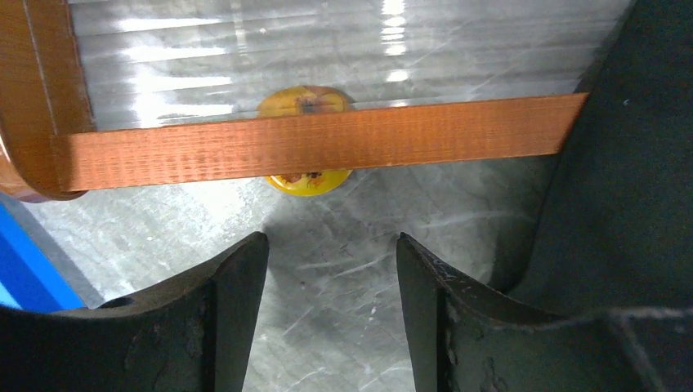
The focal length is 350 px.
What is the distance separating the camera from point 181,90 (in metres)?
0.139

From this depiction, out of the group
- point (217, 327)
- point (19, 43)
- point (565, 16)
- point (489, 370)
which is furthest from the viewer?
point (565, 16)

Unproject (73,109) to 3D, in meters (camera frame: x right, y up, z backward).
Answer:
(-0.102, 0.033, -0.130)

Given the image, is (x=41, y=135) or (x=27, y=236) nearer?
(x=41, y=135)

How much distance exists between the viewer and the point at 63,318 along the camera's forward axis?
4.4 cm

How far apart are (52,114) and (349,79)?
106 mm

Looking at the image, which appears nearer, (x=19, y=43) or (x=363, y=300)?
(x=19, y=43)

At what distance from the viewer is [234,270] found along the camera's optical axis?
10.5 centimetres

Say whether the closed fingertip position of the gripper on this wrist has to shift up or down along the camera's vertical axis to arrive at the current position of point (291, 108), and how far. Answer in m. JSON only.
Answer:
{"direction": "up", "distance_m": 0.052}

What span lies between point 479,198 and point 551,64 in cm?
6.0

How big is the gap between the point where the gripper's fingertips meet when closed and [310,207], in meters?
0.016

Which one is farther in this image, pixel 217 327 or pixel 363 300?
pixel 363 300

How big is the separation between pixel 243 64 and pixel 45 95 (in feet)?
0.222

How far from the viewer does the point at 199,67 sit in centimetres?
13.8

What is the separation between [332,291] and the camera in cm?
15.8

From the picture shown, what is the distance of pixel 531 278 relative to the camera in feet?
0.470

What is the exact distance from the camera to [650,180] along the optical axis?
11.8cm

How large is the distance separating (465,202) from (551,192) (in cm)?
3.3

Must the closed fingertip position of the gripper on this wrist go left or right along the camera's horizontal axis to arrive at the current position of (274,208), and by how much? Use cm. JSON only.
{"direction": "left", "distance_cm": 2.4}

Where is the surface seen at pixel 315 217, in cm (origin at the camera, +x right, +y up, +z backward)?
(-1.3, -0.8, -15.1)

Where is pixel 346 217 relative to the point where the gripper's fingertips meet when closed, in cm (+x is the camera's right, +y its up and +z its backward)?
(0.7, 0.9, -0.2)

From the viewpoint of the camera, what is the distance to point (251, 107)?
0.141 metres

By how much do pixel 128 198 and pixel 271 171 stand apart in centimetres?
7.1

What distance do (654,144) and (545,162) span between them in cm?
3.5

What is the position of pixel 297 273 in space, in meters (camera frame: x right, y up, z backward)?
(-0.021, -0.033, -0.156)

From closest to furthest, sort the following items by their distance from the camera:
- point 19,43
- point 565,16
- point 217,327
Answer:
point 217,327 < point 19,43 < point 565,16

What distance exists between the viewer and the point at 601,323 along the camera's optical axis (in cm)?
3.5
